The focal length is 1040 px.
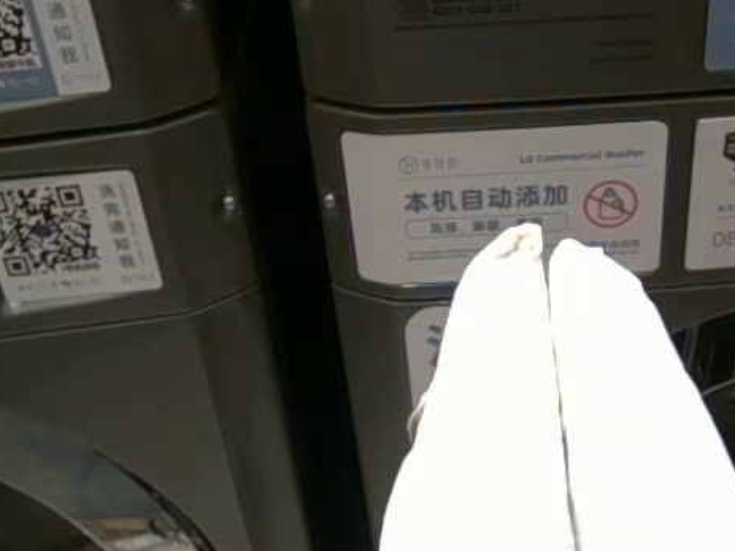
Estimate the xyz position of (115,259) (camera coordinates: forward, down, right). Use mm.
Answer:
(668, -9, -156)

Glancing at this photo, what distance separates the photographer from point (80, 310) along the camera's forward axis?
0.69 metres

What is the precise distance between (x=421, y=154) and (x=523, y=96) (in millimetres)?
69

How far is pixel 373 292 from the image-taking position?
0.69 meters

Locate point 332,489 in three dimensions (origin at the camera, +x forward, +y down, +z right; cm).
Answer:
(85.6, 17.6, -2.9)

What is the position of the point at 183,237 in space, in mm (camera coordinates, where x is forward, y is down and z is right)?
(668, -23, -114)

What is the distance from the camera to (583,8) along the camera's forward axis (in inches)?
22.26

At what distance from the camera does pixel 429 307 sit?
681 mm

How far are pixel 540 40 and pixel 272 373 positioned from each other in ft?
1.03

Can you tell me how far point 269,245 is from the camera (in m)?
0.73

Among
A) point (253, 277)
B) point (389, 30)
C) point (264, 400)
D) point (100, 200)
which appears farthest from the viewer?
point (264, 400)

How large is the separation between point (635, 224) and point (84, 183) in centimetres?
33.2

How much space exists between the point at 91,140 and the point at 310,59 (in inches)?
5.31

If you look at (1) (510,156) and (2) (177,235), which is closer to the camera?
(1) (510,156)

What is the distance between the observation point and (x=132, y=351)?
0.71m

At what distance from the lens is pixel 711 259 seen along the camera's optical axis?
2.139 feet

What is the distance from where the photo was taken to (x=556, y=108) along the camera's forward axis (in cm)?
59.9

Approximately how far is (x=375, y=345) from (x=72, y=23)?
27.7 cm

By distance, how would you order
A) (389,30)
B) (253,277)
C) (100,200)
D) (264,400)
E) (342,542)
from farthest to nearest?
1. (342,542)
2. (264,400)
3. (253,277)
4. (100,200)
5. (389,30)

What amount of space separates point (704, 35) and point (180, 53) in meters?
0.29

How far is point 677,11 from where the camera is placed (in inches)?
22.20

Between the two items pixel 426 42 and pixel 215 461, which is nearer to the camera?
pixel 426 42

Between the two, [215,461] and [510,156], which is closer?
[510,156]
